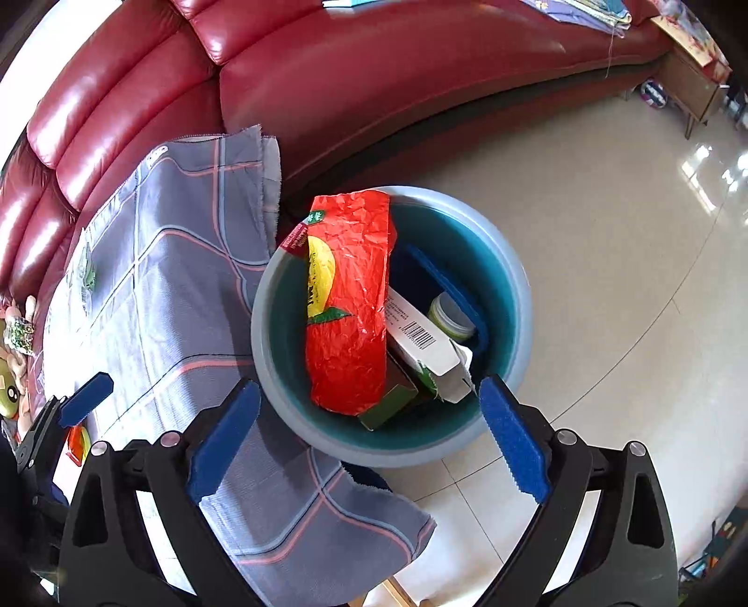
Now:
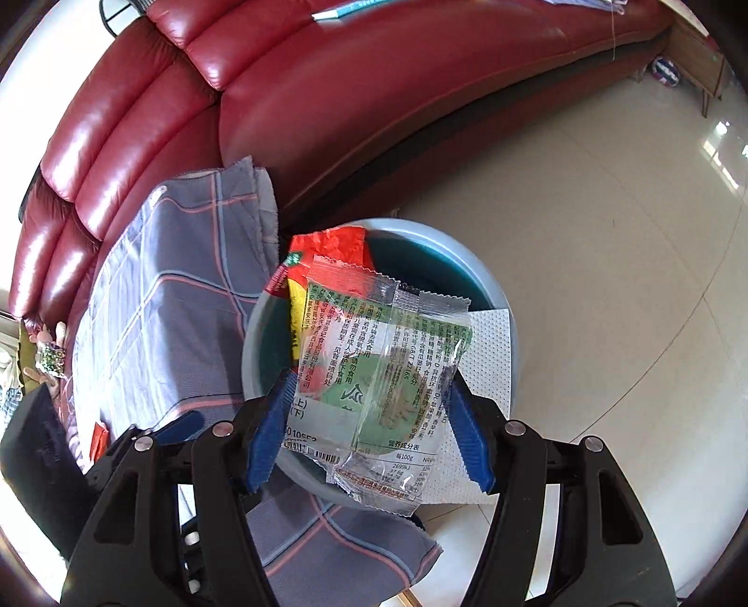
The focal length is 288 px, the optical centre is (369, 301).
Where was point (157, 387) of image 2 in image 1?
[153, 347]
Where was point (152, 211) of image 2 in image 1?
[150, 170]
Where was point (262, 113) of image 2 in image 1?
[271, 86]
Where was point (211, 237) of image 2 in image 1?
[209, 202]
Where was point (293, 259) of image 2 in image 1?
[315, 217]
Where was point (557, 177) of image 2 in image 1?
[541, 178]
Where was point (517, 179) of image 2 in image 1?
[503, 177]
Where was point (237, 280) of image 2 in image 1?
[234, 246]
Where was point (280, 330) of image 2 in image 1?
[293, 289]
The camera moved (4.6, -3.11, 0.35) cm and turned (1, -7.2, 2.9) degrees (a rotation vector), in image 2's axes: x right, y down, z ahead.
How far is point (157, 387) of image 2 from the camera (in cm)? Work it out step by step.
In image 1: (153, 347)
Lens distortion: too large to triangulate
Estimated depth: about 21.9 cm
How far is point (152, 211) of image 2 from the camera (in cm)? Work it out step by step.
In image 1: (150, 170)
Lens distortion: too large to triangulate
Estimated depth: about 33.0 cm
